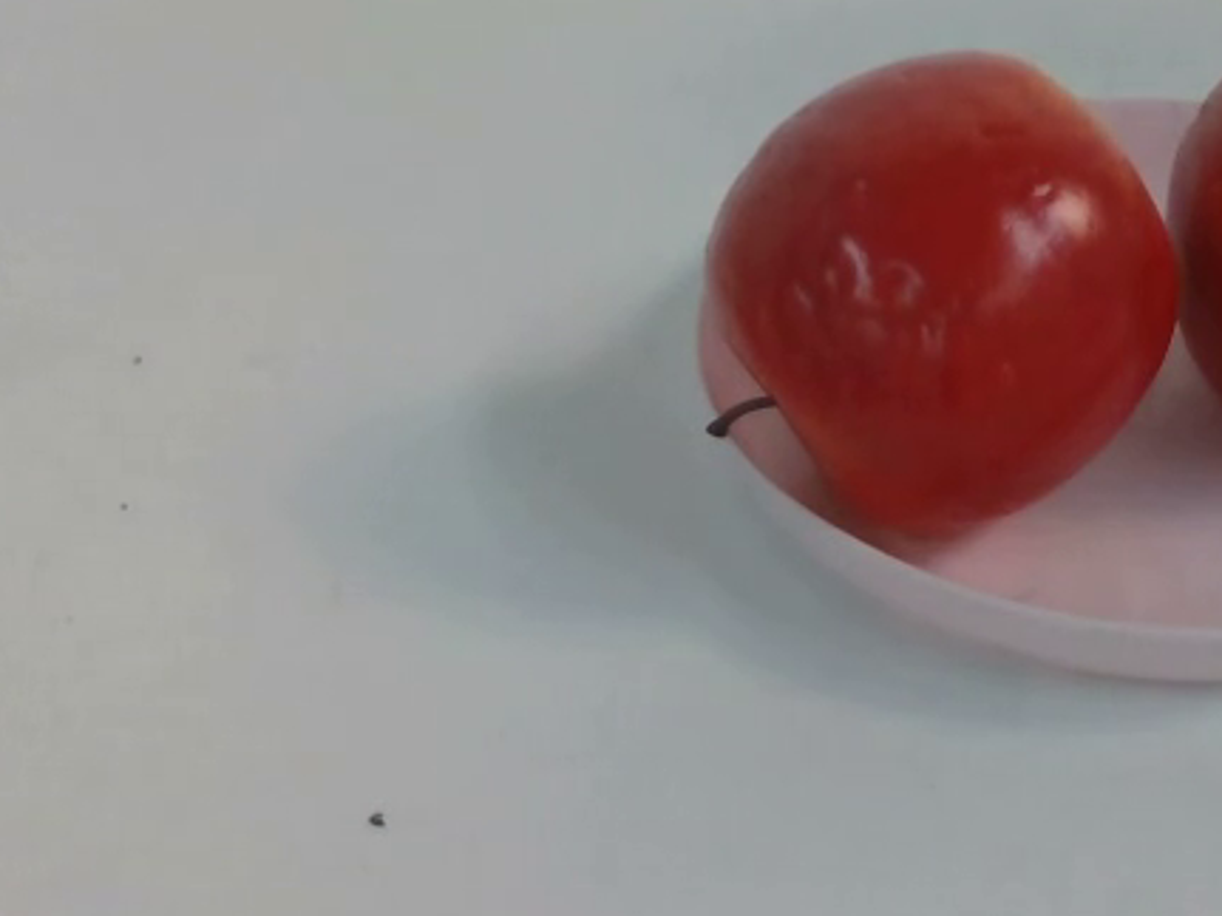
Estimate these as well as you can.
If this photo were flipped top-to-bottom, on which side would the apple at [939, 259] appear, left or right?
Right
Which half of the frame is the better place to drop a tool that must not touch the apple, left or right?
Left
